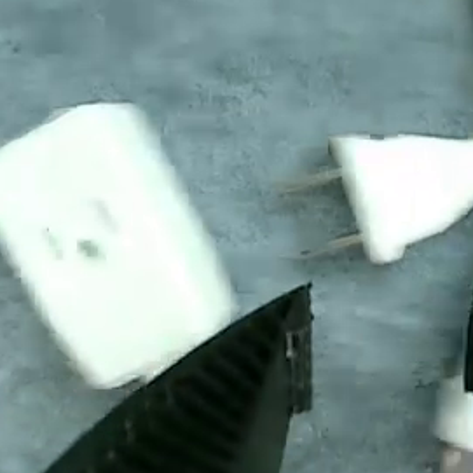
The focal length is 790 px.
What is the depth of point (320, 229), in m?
0.144
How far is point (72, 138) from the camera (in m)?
0.134
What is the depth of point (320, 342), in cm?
15.0
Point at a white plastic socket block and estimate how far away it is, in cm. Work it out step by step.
Pixel: (100, 243)
Opposite edges: (25, 290), (187, 194)
Apparent span = sqrt((187 - 25)**2 + (290 - 194)**2) = 188 px
Real span ~ 3.3 cm
Distance = focal length * real span / apparent span = 790 * 3.3 / 188 = 13.9 cm
